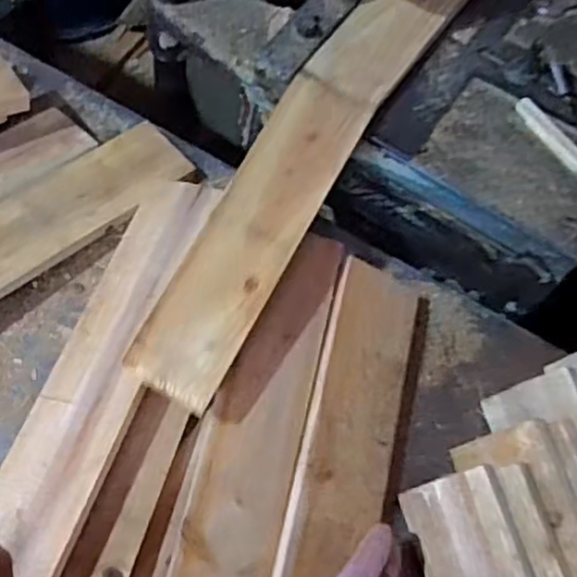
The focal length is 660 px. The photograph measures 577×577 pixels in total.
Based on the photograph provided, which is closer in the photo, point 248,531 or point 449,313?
point 248,531

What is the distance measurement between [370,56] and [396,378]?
30.7 cm

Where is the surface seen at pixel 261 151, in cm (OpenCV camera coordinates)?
(-3.0, -11.3, 60.6)

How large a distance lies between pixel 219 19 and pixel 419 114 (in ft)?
0.80

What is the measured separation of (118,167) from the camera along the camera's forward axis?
2.237ft

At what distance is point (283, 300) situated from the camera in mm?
607

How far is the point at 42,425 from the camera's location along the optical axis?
494mm

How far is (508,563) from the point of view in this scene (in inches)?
20.03

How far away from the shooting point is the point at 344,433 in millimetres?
566

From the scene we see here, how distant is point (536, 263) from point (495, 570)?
284 millimetres

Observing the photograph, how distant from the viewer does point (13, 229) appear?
2.004ft

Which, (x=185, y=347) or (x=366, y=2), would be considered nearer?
(x=185, y=347)

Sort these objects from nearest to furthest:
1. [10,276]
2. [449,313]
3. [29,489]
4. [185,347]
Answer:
1. [29,489]
2. [185,347]
3. [10,276]
4. [449,313]

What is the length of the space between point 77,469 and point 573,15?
0.67 meters

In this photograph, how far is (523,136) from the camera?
68.5cm

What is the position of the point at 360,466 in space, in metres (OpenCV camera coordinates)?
(0.058, 0.153, 0.558)

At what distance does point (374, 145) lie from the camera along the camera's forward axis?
0.66m

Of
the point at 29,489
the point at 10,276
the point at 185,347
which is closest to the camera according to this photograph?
the point at 29,489

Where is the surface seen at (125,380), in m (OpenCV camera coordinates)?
(-0.133, 0.075, 0.513)

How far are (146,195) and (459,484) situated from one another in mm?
399

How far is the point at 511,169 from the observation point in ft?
2.19

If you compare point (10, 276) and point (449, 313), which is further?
point (449, 313)

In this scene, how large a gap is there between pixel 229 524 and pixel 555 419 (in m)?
0.29
